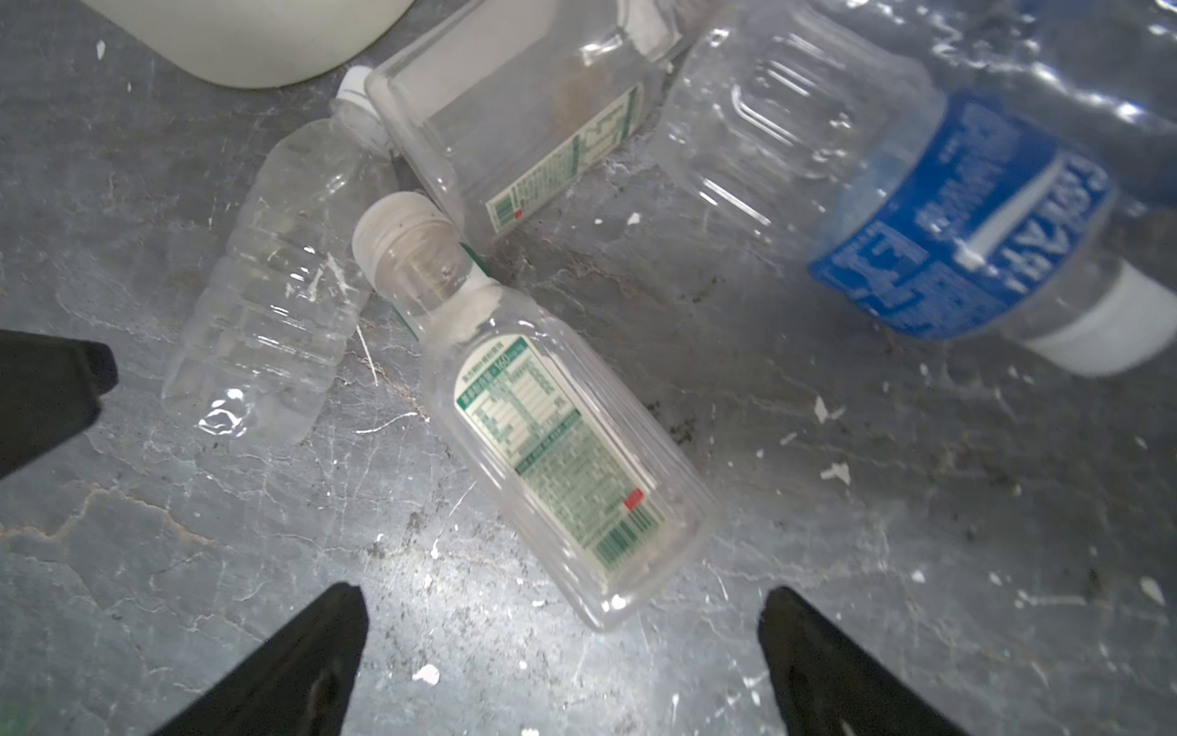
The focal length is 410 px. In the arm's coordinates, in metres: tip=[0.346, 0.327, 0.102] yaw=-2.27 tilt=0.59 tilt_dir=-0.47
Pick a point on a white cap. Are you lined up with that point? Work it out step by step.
White cap: pixel (349, 93)
Spot straight below the gripper: (574, 556)
Offset right in the image ~ -0.101 m
Offset up in the image ~ 0.173 m
Image right, in the arm's axes = (cos(yaw), sin(yaw)) = (cos(-2.27), sin(-2.27)) = (-0.644, -0.765)
Image up, in the arm's axes = (-sin(yaw), cos(yaw)) = (0.765, -0.644)
Move = offset right * image right + offset up * image up = -0.101 * (-0.644, -0.765) + 0.173 * (0.765, -0.644) = (0.197, -0.034) m
New position = tip + move = (0.346, 0.327) + (0.197, -0.034) = (0.543, 0.293) m
Distance to move = sqrt(0.197**2 + (-0.034)**2) = 0.200 m
Lined up (within 0.02 m)? 0.200 >= 0.02, so no
